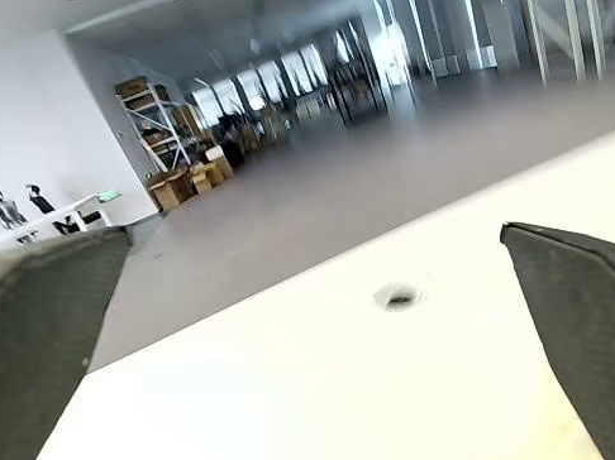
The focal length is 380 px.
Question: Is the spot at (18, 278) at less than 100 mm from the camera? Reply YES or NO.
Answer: YES

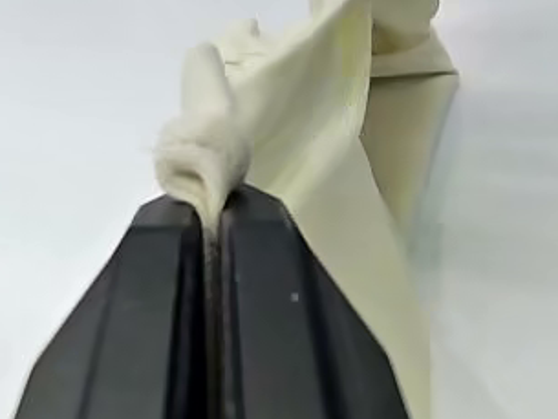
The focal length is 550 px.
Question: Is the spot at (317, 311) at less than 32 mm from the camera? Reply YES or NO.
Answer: NO

